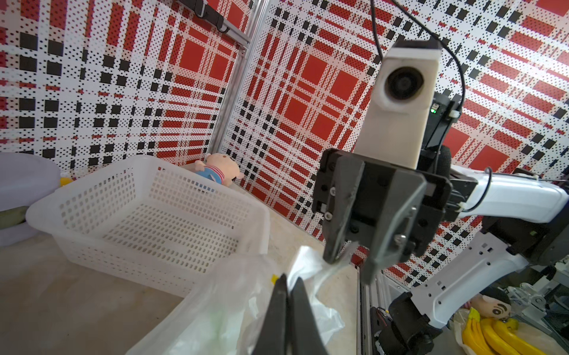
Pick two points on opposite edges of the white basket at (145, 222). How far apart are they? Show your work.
True size ≈ 25.4 cm
Opposite edges: (130, 280), (169, 163)
Size in pixels = √((169 − 130)² + (280 − 163)²) = 123 px
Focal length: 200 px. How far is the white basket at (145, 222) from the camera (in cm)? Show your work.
Depth = focal length × true size / size in pixels = 200 × 25.4 / 123 = 41.3 cm
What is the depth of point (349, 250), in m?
0.155
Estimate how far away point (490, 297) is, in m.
0.675
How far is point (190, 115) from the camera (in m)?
0.683
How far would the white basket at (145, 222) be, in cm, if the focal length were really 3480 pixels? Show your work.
Depth = focal length × true size / size in pixels = 3480 × 25.4 / 123 = 718.6 cm
